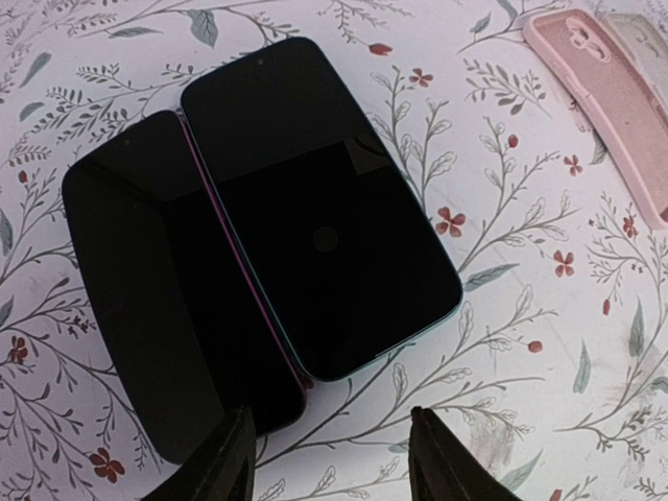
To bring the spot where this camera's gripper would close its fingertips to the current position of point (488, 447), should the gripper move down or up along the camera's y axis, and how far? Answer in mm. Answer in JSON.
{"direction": "down", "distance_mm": 36}

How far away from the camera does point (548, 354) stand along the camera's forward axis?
0.14 meters

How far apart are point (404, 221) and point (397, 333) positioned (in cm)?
4.3

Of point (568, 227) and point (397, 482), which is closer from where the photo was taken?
point (397, 482)

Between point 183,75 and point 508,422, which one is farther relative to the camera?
point 183,75

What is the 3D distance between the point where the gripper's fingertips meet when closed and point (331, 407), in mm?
40

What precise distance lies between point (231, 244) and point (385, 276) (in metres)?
0.06

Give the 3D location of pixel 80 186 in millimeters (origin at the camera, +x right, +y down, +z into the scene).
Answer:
(-119, -28, 139)

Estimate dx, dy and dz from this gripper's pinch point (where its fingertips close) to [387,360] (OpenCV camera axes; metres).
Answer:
(0.022, -0.006, 0.042)

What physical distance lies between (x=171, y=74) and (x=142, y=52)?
3.1 centimetres

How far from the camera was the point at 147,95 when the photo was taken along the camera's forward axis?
15.8 centimetres

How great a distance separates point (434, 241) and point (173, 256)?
0.10 m

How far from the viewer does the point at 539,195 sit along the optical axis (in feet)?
0.49

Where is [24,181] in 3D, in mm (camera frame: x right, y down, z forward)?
(-174, -37, 148)

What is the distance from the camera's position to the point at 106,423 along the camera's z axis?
12.7cm

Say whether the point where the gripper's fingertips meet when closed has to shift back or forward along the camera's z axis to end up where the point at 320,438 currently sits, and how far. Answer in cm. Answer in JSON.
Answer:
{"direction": "forward", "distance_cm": 3.5}

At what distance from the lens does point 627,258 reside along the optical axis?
145 mm

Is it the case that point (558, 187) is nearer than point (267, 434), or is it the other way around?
point (267, 434)

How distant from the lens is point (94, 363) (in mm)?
132

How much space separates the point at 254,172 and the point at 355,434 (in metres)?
0.11

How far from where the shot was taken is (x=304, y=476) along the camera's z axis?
125mm

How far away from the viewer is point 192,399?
126mm

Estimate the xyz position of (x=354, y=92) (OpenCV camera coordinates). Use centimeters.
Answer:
(1.1, -7.3, 15.9)

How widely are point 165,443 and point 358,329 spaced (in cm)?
9.5

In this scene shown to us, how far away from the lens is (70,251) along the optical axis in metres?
0.14
